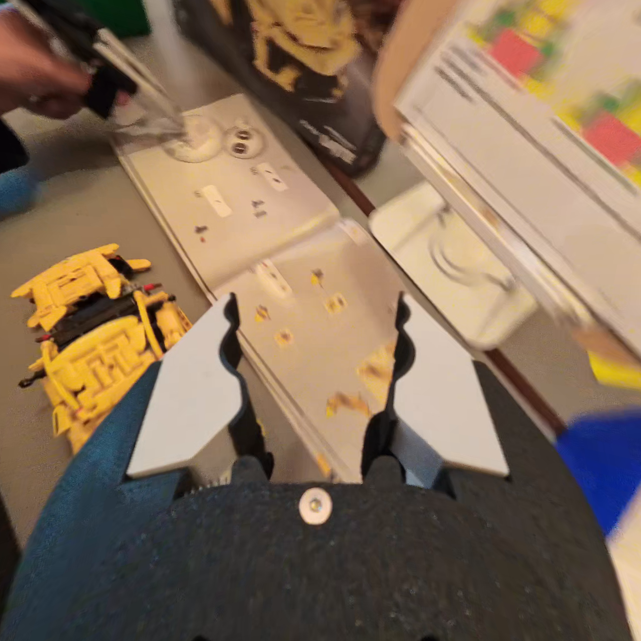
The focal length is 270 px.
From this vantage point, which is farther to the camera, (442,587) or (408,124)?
(408,124)

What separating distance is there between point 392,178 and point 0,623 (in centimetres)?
57.9

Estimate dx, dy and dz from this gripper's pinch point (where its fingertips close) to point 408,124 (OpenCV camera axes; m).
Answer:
(0.078, -0.156, 0.082)

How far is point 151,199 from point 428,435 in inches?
15.48

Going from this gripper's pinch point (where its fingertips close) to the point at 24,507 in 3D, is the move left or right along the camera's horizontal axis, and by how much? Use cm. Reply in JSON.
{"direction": "left", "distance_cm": 25.0}

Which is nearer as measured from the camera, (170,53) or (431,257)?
(431,257)

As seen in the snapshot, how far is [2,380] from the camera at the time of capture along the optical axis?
25.4 centimetres

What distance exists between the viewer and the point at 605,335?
0.194 metres

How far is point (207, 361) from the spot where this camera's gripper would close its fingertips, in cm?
7.9

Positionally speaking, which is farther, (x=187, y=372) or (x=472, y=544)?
(x=187, y=372)

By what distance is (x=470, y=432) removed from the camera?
0.066 m

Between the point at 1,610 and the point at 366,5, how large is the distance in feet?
1.846

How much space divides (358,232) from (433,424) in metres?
0.284

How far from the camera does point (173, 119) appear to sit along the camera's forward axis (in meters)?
0.338

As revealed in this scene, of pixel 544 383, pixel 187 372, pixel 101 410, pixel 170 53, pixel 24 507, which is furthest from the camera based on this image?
pixel 170 53

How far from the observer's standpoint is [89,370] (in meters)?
0.206

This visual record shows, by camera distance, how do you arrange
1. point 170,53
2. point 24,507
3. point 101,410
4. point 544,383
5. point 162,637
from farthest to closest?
point 170,53
point 544,383
point 24,507
point 101,410
point 162,637

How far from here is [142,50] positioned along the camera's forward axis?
15.83 inches

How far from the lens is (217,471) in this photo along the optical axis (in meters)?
0.067

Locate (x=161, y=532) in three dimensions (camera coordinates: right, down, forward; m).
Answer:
(-0.027, 0.036, 0.046)

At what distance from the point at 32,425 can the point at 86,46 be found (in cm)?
35.6

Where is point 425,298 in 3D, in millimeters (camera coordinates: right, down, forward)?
(133, -27, 340)

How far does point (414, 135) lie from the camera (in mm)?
223

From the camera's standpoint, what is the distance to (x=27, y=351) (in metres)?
0.264

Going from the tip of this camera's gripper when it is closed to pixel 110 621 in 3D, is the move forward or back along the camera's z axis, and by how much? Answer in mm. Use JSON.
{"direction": "back", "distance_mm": 115}

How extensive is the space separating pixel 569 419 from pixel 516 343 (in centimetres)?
10.1

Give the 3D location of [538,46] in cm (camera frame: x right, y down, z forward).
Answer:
(13.6, -17.1, 16.8)
